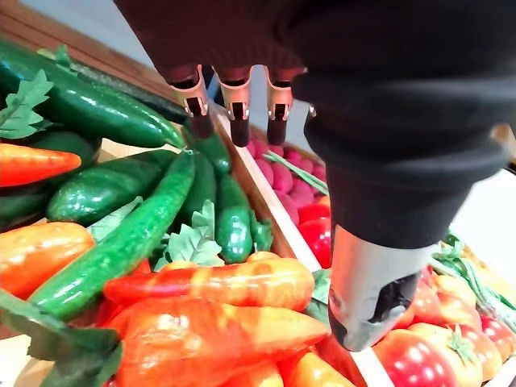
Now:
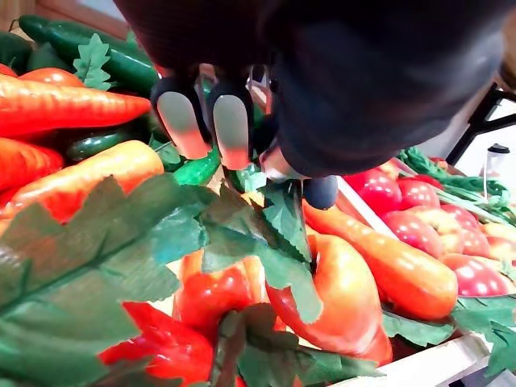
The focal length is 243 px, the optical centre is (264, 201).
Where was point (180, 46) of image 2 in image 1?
on the gripper
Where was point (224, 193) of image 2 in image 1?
moved
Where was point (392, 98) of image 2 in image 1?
on the gripper
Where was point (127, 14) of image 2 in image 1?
on the gripper
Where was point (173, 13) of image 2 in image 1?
on the gripper
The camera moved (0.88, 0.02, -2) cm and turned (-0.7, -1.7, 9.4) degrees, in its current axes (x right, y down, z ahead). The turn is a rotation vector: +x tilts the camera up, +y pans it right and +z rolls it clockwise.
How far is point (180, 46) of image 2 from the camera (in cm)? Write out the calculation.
In image 1: it moves with the camera, so can't triangulate
Depth by eye ≈ 7.0 cm
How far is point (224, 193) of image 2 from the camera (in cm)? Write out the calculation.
In image 1: it moved, so can't triangulate
Depth by eye ≈ 11.4 cm
